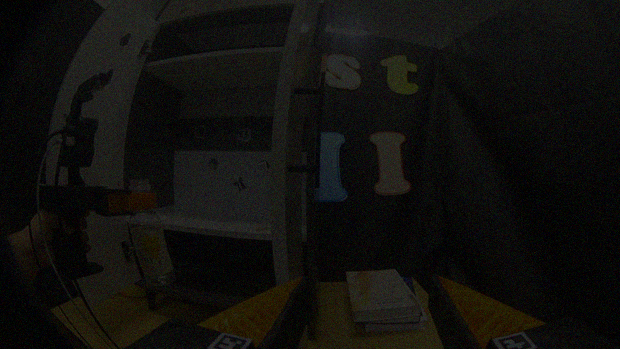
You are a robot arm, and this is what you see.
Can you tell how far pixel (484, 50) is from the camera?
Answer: 30.6 inches
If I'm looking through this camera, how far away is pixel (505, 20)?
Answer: 24.2 inches
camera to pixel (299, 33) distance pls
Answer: 10.0 inches
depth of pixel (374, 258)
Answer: 41.1 inches
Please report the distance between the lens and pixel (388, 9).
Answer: 43.6 inches
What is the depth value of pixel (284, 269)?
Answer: 10.0 inches
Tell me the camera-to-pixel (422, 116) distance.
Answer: 43.8 inches
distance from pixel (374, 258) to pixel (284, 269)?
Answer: 35.6 inches
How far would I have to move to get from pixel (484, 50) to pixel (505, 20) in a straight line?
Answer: 8.1 inches
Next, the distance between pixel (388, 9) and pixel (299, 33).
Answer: 51.8 inches
